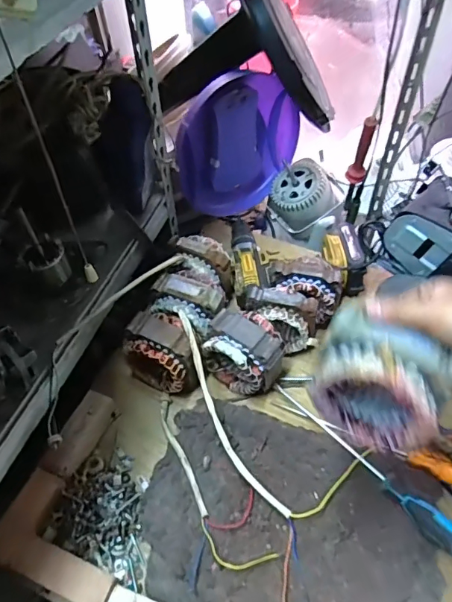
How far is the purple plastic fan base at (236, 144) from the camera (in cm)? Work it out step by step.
Opposite edges: (236, 70), (236, 215)
Physical size ≈ 27.6 cm
Apparent size = 215 − 70 = 145 px
Focal length ≈ 460 px
Depth = focal length × physical size ÷ apparent size = 460 × 27.6 ÷ 145 = 87.6 cm
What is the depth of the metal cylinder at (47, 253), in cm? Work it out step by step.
Opposite edges: (17, 214), (71, 269)
Physical size ≈ 10.7 cm
Apparent size = √((71 − 17)² + (269 − 214)²) = 77 px
Depth = focal length × physical size ÷ apparent size = 460 × 10.7 ÷ 77 = 63.9 cm
